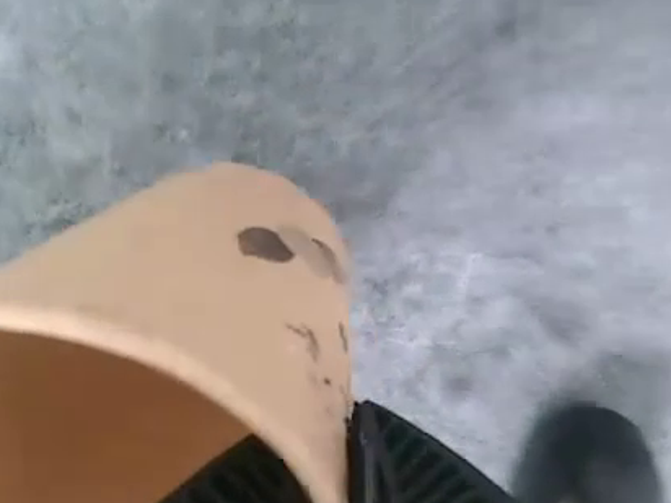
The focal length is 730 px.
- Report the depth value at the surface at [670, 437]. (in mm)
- 217 millimeters.
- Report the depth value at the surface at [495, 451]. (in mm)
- 219 millimeters.
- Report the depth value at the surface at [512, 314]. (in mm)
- 204 millimeters.
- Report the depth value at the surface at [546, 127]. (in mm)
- 186 millimeters.
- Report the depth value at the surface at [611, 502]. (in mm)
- 179 millimeters.
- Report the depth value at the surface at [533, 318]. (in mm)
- 204 millimeters.
